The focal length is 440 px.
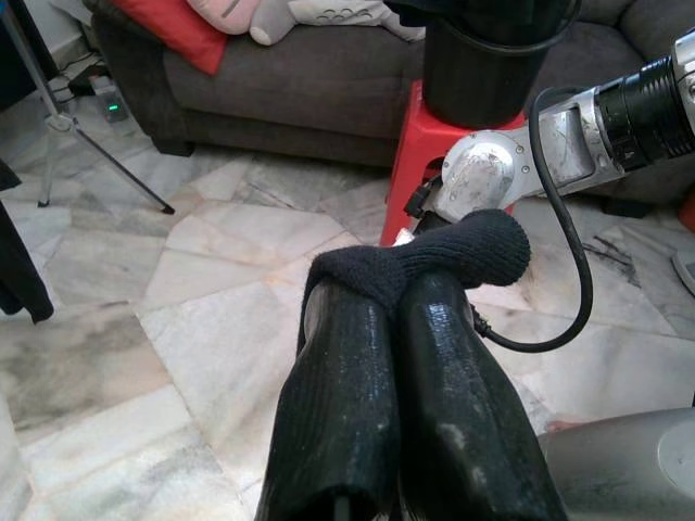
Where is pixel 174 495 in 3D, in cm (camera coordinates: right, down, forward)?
(-33.9, 44.9, 82.6)

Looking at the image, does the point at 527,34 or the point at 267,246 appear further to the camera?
the point at 267,246

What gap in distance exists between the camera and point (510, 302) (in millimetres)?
1143

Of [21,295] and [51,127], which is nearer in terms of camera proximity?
[21,295]

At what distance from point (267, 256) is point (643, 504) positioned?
110.2cm

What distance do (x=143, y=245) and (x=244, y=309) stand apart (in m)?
0.373

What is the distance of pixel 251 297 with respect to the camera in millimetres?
1158

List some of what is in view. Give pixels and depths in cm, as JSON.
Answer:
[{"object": "red stool", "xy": [434, 141], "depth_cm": 94.6}, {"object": "cloth", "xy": [434, 255], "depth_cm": 8.7}]

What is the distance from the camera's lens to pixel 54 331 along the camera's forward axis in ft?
3.374

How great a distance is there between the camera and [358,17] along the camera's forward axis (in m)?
1.175

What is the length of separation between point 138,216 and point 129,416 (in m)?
0.636

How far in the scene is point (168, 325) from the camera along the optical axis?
107.1cm

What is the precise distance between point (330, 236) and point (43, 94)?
2.719ft

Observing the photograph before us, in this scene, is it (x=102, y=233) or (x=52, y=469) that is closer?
(x=52, y=469)

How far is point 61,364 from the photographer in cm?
97.6

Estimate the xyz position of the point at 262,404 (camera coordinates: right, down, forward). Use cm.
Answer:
(-19.9, 32.0, 96.7)

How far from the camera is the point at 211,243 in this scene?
1.274m

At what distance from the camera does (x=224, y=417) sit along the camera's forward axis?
937mm
